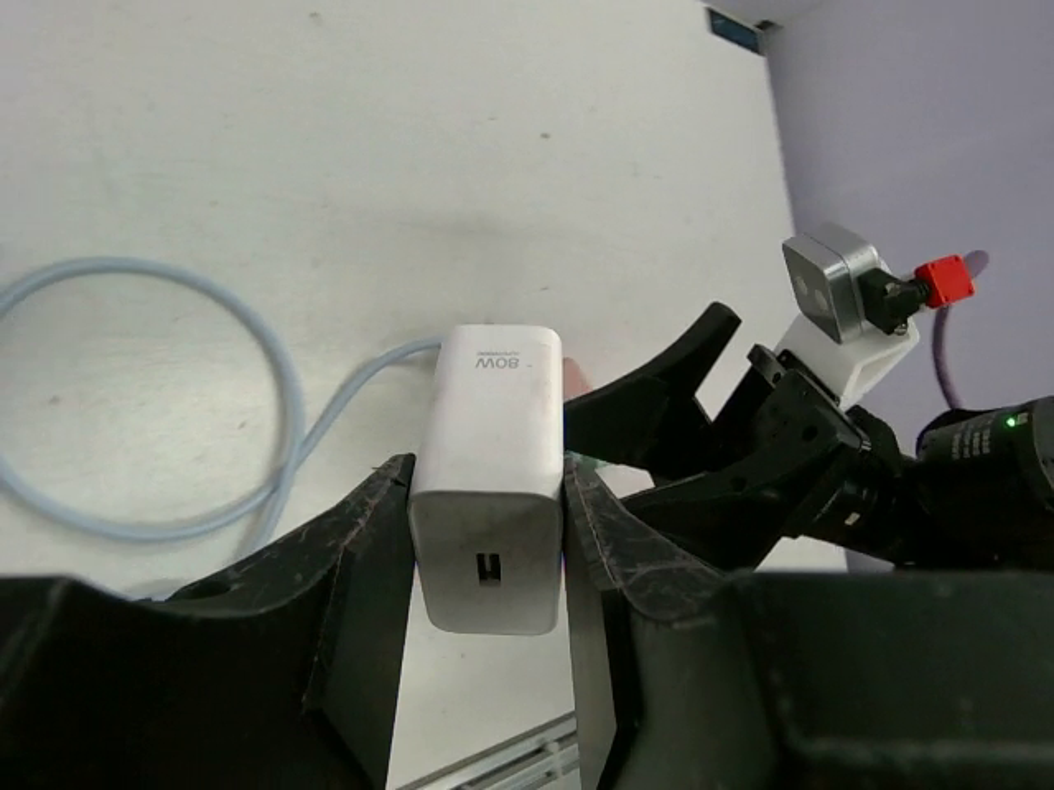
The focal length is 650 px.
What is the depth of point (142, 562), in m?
0.351
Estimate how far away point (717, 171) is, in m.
0.716
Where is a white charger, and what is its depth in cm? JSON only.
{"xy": [493, 412], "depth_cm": 13.9}
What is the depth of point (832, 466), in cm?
24.2
